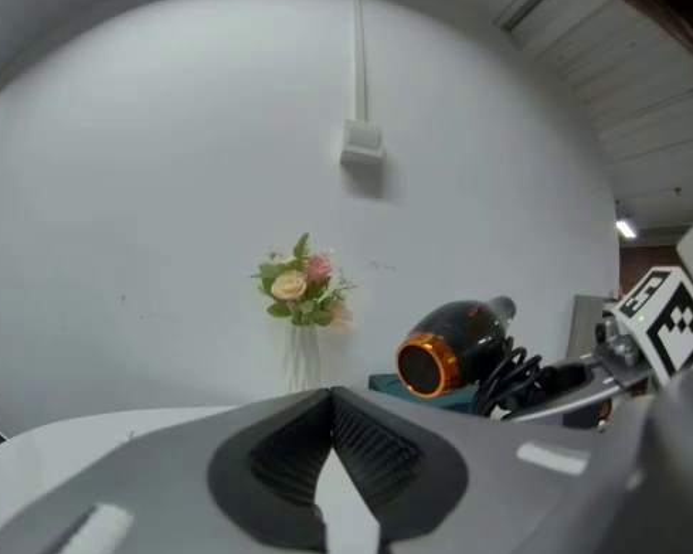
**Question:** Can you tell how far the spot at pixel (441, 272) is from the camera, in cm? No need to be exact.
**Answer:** Close to 49 cm.

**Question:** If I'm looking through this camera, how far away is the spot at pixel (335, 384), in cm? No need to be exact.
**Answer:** 44 cm.

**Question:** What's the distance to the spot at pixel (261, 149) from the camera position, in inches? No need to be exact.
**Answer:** 16 in.

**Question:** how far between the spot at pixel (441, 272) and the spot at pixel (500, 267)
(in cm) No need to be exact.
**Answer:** It comes to 22 cm.

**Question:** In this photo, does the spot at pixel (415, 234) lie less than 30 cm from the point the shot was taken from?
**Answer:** No.

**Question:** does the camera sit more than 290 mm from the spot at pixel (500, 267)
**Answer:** Yes.

